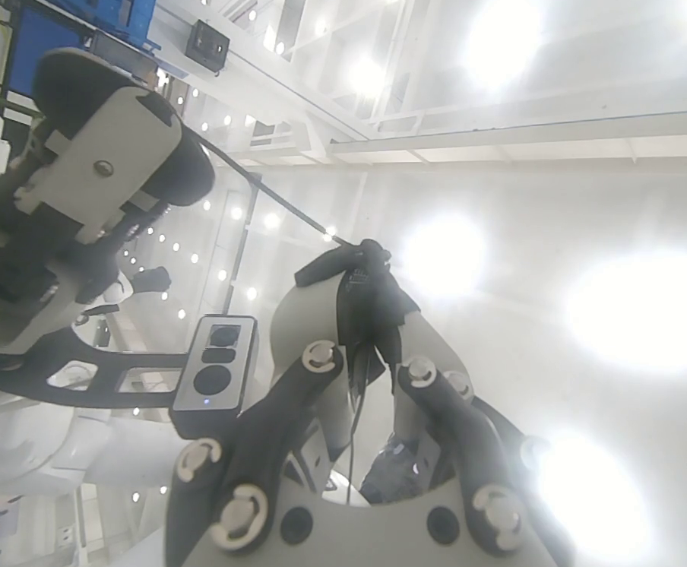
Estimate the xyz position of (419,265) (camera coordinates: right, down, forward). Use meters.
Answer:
(0.701, -0.159, 2.983)

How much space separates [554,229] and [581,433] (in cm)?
133.3

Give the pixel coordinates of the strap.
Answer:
[299,213]

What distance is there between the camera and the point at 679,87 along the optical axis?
170.1 centimetres

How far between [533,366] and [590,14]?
2539 mm

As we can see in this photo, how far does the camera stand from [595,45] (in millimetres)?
2192

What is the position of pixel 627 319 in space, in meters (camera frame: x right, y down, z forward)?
(1.508, 0.192, 1.640)

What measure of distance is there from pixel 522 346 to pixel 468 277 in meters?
0.673

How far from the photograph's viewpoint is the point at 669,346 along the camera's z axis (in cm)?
156.1

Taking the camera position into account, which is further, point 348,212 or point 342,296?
point 348,212

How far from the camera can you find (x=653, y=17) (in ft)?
6.273

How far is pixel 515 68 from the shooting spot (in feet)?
8.502

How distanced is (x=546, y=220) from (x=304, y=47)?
4.608m

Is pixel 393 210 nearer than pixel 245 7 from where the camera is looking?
Yes

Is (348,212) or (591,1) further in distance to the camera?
(348,212)

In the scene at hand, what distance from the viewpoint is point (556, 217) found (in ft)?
7.381

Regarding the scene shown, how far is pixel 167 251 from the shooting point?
677.1cm

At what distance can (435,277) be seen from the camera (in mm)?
2843
